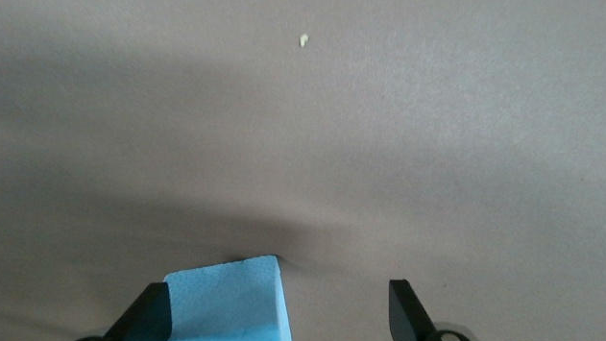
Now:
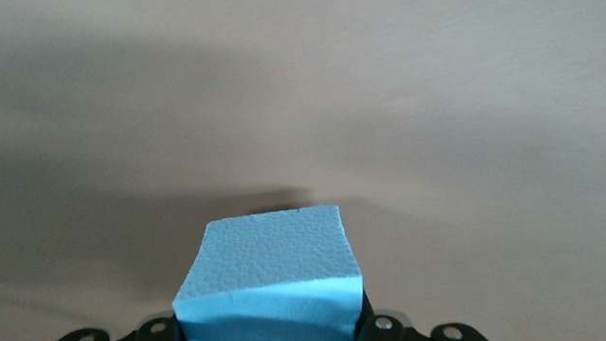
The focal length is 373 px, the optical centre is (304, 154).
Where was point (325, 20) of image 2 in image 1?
[362, 90]
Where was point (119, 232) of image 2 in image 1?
[135, 284]
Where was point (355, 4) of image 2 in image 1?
[393, 77]
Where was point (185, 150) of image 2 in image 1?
[212, 206]
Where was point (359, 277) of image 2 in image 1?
moved
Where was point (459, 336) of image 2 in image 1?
on the gripper
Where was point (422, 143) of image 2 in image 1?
[446, 213]
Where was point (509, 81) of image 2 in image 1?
[533, 159]
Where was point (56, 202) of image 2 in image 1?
[73, 249]
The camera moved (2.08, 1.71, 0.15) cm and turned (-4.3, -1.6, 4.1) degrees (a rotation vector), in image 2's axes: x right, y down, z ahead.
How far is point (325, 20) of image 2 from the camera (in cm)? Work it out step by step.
Same point in image 1: (362, 90)
Lens distortion: small
Without the rotation = (362, 90) rotated by (4.3, 1.6, -4.1) degrees = (368, 56)
Parallax in x = 368 - 325 = 43 px
Pixels from centre = 368 - 304 = 64 px
Depth = (focal length * move right - pixels from centre * move ahead) / parallax = (373 * 2.08 - 64 * 0.15) / 43 = (775.84 - 9.6) / 43 = 766.24 / 43 = 17.8 cm
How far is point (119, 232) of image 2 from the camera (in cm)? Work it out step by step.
Same point in image 1: (135, 284)
Lens distortion: small
Without the rotation = (135, 284) rotated by (4.3, 1.6, -4.1) degrees = (160, 263)
Parallax in x = 160 - 119 = 41 px
Pixels from centre = 160 - 304 = -144 px
Depth = (focal length * move right - pixels from centre * move ahead) / parallax = (373 * 2.08 - (-144) * 0.15) / 41 = (775.84 - (-21.6)) / 41 = 797.44 / 41 = 19.4 cm
